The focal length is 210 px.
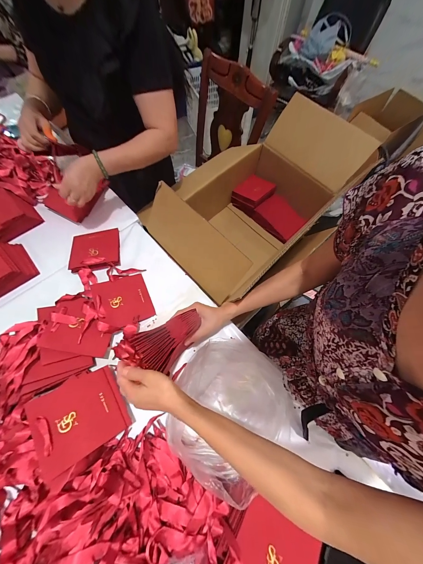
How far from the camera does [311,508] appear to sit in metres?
0.236

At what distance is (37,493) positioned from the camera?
0.381 metres

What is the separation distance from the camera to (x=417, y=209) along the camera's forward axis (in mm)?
192

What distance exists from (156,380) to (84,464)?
0.749 feet

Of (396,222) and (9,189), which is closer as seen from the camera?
(396,222)

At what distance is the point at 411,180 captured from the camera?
201 mm

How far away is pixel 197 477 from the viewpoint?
0.348 meters

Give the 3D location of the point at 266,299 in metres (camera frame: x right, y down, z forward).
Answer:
(0.128, 0.041, 0.480)

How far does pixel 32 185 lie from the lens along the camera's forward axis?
2.338ft

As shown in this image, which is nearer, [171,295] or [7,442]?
[7,442]

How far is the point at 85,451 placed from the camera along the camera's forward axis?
39.1cm

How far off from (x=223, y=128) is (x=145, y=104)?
0.654m

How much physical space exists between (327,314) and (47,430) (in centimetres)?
52.3

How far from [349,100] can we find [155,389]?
2.184 metres

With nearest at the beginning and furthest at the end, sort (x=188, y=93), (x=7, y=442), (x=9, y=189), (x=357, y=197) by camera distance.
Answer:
(x=357, y=197)
(x=7, y=442)
(x=9, y=189)
(x=188, y=93)

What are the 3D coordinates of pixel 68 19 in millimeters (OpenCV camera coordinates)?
(-325, -598, 472)

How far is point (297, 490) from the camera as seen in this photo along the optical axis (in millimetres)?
249

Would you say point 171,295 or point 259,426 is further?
point 171,295

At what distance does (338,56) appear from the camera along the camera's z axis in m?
1.388

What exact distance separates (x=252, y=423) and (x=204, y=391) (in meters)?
0.129

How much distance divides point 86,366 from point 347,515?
525 millimetres

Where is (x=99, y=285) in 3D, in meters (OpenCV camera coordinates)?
(-0.307, 0.010, 0.568)

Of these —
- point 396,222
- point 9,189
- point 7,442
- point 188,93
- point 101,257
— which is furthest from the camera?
point 188,93
